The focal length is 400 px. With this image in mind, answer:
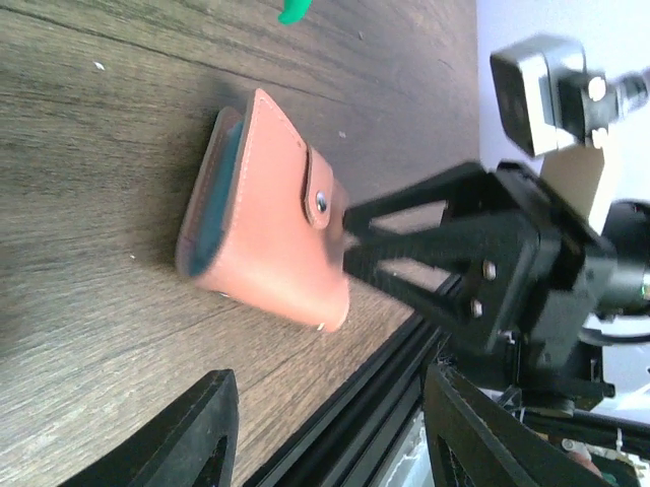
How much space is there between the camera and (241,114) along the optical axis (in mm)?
171

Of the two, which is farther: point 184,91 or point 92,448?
point 184,91

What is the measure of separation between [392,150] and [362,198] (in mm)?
71

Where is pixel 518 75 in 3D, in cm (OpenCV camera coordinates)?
(7.4, -6.7, 15.4)

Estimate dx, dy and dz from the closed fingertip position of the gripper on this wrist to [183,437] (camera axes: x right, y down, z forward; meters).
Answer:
(-0.024, -0.004, -0.032)

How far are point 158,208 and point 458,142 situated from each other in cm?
46.5

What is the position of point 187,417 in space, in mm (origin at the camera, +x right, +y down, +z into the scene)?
(-24, 29, 68)

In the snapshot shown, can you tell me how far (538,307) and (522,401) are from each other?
28.4cm

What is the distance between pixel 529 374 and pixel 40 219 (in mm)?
417

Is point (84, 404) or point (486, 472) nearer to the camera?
point (486, 472)

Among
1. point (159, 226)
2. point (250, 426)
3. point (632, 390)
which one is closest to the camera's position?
point (159, 226)

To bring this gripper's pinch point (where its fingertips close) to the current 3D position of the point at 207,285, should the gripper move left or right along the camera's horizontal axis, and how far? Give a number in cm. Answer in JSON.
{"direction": "left", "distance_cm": 4.1}

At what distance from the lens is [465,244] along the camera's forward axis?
0.167 meters

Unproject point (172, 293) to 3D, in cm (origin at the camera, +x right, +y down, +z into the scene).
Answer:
(-5.6, 1.7, 14.2)

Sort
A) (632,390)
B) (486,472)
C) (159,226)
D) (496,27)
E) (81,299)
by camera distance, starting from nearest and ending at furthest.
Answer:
(486,472)
(81,299)
(159,226)
(632,390)
(496,27)

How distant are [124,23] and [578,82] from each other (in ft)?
0.512

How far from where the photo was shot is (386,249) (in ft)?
0.593

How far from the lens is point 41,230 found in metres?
0.106

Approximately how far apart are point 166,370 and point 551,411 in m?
0.376

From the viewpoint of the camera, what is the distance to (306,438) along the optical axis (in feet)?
0.711

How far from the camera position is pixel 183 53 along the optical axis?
14.5 cm

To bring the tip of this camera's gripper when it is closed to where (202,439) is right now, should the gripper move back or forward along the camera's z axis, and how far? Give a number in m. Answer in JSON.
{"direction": "back", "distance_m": 0.024}

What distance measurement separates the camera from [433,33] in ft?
1.372

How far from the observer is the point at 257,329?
18.3 cm

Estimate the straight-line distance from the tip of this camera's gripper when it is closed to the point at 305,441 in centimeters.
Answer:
14.1

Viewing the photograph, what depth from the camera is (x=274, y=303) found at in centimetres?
16.2

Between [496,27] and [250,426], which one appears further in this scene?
[496,27]
